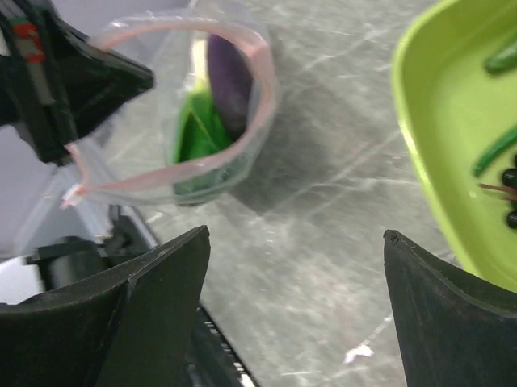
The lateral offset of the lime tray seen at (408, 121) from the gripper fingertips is 90 mm right.
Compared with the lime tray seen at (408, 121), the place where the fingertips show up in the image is lower.
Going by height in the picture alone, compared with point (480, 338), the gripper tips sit higher.
